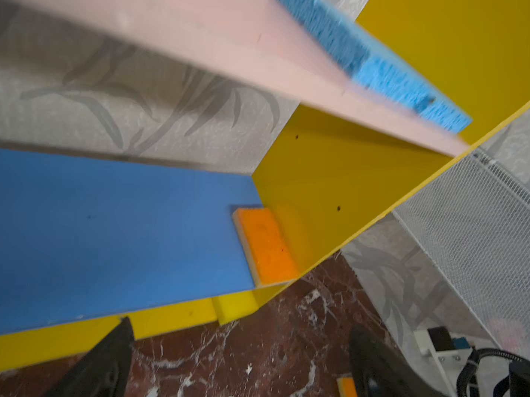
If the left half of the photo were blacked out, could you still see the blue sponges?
Yes.
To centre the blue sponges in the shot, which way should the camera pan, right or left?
Right.
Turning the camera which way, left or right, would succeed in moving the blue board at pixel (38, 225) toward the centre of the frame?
Left.
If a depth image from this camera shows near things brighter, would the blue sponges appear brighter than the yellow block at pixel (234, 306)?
Yes.
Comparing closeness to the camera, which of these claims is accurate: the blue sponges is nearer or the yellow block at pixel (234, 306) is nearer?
The blue sponges is nearer.
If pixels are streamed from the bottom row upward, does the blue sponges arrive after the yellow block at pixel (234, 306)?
Yes.
